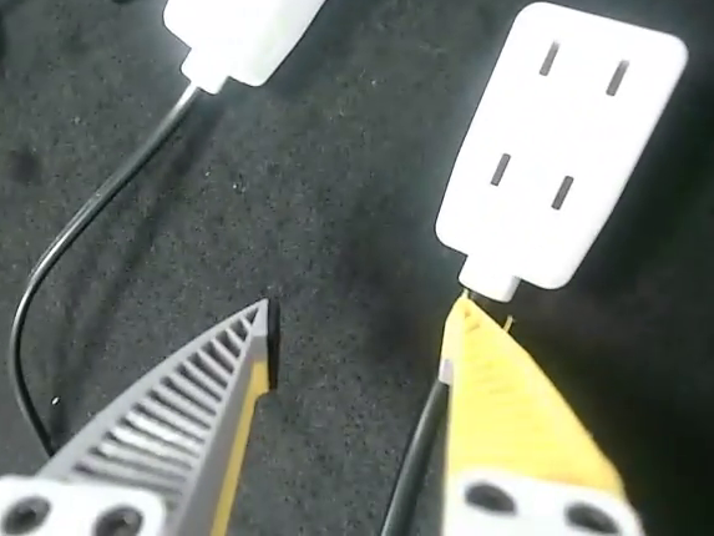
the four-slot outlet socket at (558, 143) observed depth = 105 millimetres
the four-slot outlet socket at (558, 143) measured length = 56 millimetres
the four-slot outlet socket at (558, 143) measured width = 30 millimetres
